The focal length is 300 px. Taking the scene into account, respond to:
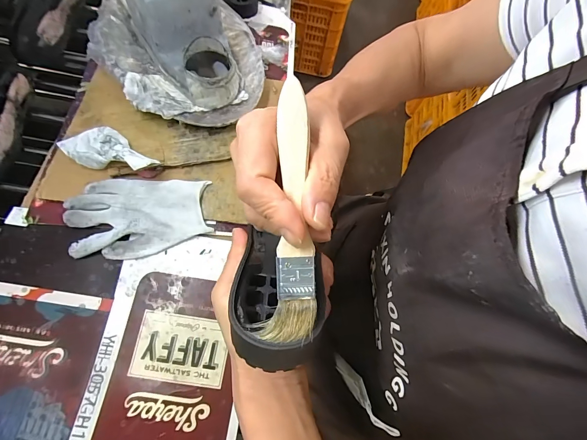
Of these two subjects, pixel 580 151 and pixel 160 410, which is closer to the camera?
pixel 580 151

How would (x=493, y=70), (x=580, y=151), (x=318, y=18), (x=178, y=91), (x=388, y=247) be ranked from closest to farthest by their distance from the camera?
(x=580, y=151)
(x=388, y=247)
(x=493, y=70)
(x=178, y=91)
(x=318, y=18)

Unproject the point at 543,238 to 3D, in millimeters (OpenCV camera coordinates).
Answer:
(124, 9, 152)

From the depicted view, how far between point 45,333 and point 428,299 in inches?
16.12

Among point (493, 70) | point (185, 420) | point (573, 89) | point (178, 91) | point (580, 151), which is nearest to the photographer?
point (580, 151)

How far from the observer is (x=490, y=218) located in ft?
0.509

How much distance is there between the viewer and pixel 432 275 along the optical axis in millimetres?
176

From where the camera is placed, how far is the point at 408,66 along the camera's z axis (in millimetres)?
316

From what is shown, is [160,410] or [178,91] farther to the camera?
[178,91]

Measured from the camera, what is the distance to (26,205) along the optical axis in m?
0.393

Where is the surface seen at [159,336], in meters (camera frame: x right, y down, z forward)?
(-0.157, 0.137, 0.358)

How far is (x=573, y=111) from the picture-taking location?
169 mm

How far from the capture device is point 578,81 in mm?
170

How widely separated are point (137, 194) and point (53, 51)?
0.343 meters

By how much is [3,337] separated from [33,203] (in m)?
0.161

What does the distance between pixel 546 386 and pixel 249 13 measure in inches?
25.72

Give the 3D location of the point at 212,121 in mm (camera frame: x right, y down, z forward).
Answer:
(-114, -140, 430)

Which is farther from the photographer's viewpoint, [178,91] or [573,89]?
[178,91]

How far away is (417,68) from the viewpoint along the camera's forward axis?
325 millimetres

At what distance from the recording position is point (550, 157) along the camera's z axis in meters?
0.161

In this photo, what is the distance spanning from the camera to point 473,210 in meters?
0.169

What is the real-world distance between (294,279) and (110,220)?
315 mm

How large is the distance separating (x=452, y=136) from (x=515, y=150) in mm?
68
